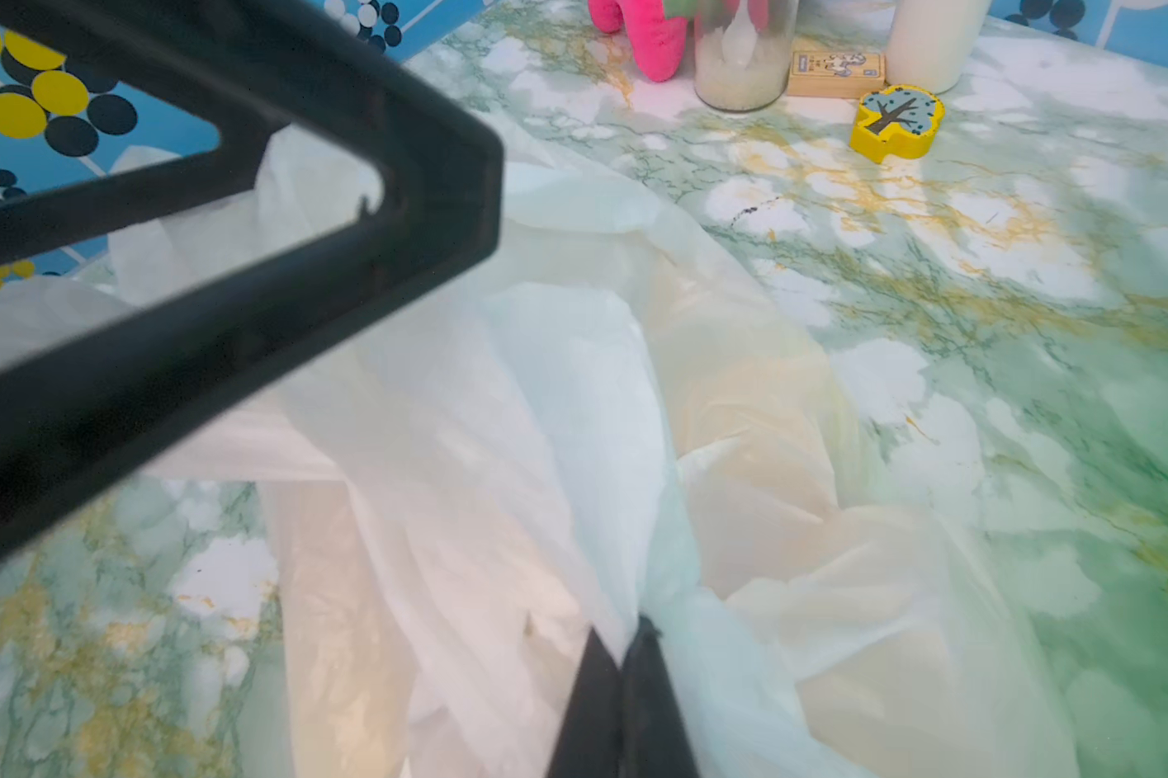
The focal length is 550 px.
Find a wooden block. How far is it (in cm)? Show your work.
Pixel: (825, 74)
Edge pixels: (790, 75), (884, 75)
Apparent span = 884 − 790 = 94 px
Physical span ≈ 5.9 cm
Distance = focal length × physical span / apparent span = 550 × 5.9 / 94 = 34.5 cm
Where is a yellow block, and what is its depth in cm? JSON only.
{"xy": [901, 112], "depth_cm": 34.1}
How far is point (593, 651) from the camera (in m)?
0.083
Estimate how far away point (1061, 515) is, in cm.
22.4
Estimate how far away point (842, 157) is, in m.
0.347
